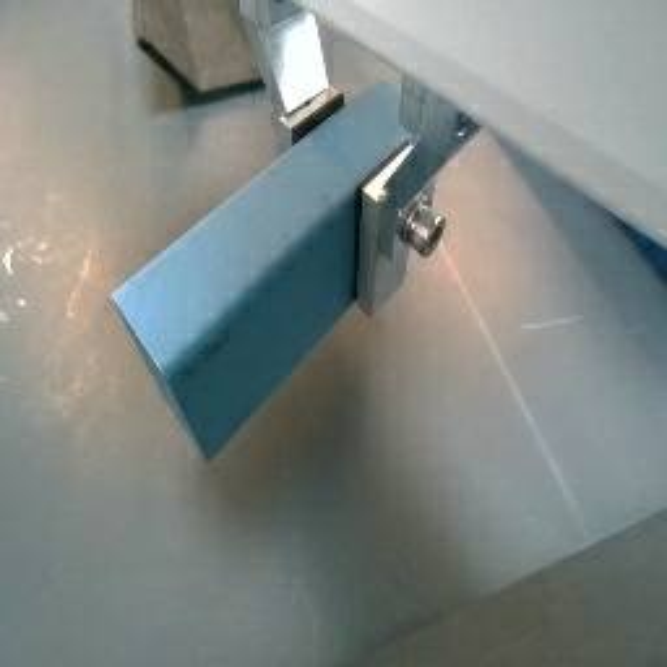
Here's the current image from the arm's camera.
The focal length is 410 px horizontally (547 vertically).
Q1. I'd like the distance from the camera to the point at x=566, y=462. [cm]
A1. It's about 15.4 cm away.

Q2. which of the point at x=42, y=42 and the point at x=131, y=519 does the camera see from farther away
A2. The point at x=42, y=42 is the more distant one.

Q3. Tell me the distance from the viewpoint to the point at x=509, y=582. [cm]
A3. Looks like 13.5 cm.

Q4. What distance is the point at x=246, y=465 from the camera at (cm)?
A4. About 15.4 cm from the camera.

